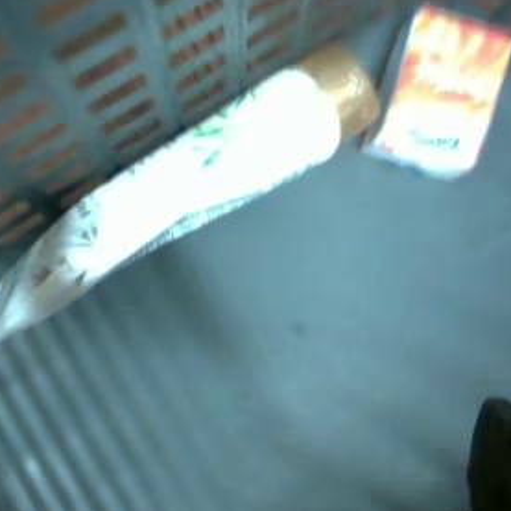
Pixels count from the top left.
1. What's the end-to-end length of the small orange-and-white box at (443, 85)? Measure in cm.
About 8.2 centimetres, I think.
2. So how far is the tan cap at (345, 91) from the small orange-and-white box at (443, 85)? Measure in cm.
It comes to 5.2 centimetres.
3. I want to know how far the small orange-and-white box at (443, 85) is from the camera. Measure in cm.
29.6 centimetres from the camera.
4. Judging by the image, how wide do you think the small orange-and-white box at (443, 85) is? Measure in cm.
My estimate is 5.5 centimetres.
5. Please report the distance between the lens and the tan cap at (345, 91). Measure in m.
The depth is 0.286 metres.
